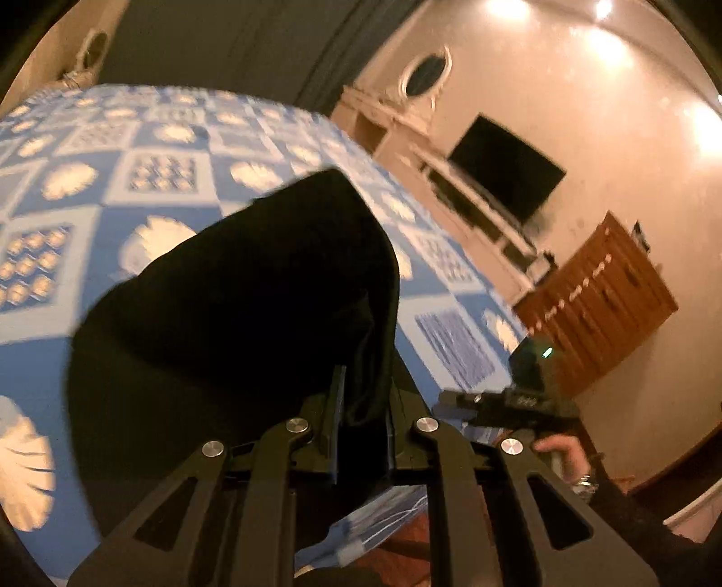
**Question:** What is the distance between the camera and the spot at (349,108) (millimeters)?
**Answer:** 2456mm

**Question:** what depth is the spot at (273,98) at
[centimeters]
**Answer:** 224.4cm

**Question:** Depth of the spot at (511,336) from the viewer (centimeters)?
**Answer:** 65.5cm

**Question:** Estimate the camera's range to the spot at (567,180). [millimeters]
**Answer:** 1427mm

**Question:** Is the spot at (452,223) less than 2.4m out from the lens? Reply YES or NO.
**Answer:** YES

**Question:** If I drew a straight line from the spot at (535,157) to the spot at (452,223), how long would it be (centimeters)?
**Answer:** 77.9cm

